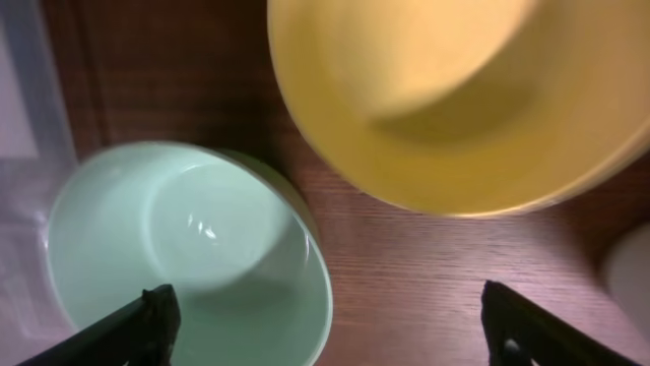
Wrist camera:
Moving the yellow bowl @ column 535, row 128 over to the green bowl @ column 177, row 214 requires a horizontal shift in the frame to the left.
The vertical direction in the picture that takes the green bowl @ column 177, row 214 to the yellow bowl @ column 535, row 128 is up.
